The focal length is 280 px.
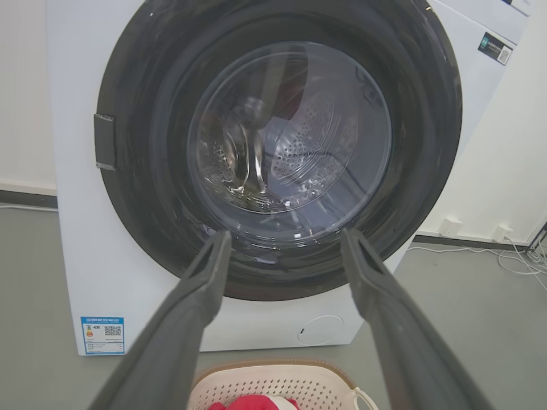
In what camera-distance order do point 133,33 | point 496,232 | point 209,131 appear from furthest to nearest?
point 496,232, point 209,131, point 133,33

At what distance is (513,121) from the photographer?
95.7 centimetres

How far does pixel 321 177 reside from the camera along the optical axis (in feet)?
1.552

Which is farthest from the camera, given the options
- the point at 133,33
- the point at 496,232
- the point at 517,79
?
the point at 496,232

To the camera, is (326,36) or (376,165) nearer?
(326,36)

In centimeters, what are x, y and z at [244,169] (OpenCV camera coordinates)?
(-4.6, -5.6, 43.2)

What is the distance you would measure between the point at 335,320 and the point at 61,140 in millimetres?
584

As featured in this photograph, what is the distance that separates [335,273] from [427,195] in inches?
7.95

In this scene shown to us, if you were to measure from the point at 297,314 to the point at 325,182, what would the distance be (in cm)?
28.0

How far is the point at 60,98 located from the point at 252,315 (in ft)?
1.470

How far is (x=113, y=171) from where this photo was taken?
33.0 centimetres

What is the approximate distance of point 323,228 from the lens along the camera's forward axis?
18.69 inches

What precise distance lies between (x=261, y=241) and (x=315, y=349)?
371mm

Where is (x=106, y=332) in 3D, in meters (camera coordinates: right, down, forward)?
(-0.288, 0.221, 0.487)

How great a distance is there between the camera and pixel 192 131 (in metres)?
0.355

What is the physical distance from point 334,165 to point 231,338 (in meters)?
0.395

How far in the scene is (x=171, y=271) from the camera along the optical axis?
16.45 inches

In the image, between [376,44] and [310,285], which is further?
[310,285]

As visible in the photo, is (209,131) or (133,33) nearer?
(133,33)

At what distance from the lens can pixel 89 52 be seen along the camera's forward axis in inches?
11.36

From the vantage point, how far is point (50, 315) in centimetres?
58.6

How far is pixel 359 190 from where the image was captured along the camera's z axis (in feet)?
1.523

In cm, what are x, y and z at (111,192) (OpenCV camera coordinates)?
(-19.9, -1.6, 34.6)
